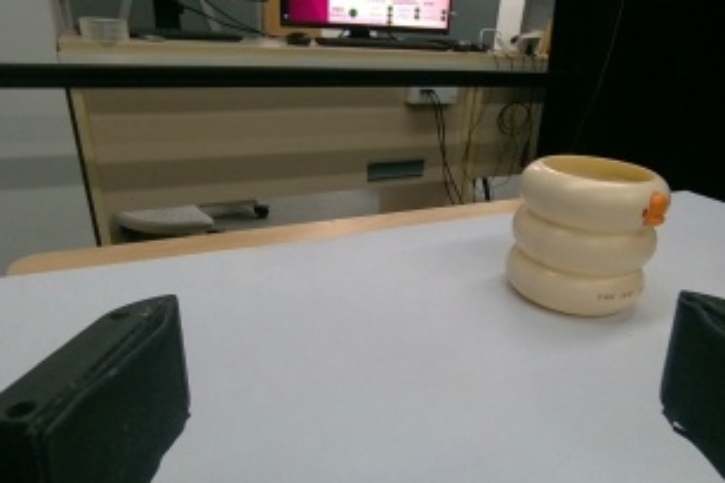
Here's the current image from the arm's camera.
If the cup were nudged toward the picture's centre line, which way would it travel, right or left? Answer: Left
Should a person facing the camera turn left to look at the cup? Answer: Yes
